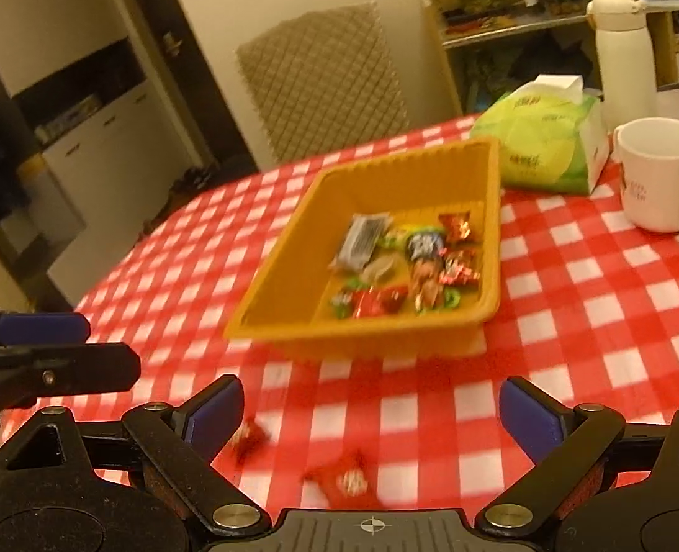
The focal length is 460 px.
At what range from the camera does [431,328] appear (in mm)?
292

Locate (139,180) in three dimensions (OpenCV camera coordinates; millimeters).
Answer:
(-1307, -614, 2784)

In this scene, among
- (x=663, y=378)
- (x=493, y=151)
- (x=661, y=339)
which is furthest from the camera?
(x=493, y=151)

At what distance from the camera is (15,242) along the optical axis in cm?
219.5

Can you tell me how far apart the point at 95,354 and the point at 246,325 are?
0.22m

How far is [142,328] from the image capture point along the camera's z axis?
1.828 ft

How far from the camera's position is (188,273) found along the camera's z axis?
622 mm

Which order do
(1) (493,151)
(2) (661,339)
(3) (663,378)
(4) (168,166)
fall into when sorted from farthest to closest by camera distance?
1. (4) (168,166)
2. (1) (493,151)
3. (2) (661,339)
4. (3) (663,378)

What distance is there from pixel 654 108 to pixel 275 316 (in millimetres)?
483

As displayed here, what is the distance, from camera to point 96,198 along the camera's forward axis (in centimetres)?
239.4

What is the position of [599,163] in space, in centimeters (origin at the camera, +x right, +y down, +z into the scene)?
(27.9, -12.2, 43.4)

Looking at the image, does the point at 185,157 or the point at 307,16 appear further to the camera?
the point at 185,157

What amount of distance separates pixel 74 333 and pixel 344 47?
1164 mm

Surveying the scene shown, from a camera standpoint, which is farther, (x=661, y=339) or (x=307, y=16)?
(x=307, y=16)

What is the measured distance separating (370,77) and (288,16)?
1.237 feet

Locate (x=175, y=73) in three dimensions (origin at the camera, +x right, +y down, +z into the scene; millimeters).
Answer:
(-1239, -1491, 3070)

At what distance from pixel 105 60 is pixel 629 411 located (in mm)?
3406

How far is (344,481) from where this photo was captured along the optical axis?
273 mm

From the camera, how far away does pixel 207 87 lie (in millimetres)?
3117

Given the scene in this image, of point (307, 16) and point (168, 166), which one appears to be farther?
point (168, 166)

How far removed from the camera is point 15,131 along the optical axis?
1.94m

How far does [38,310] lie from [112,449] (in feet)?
8.73

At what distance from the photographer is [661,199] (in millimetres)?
320
